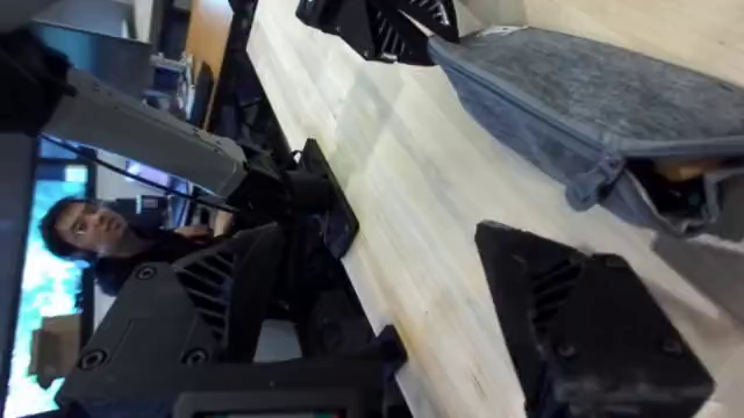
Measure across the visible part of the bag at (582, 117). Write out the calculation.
Actual size ≈ 8.8 cm
Endpoints: (566, 183), (602, 44)
Apparent size = √((602 - 566)² + (183 - 44)²) = 144 px
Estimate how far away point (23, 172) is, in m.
2.394
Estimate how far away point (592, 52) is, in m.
0.254
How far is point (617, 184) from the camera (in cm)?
21.9
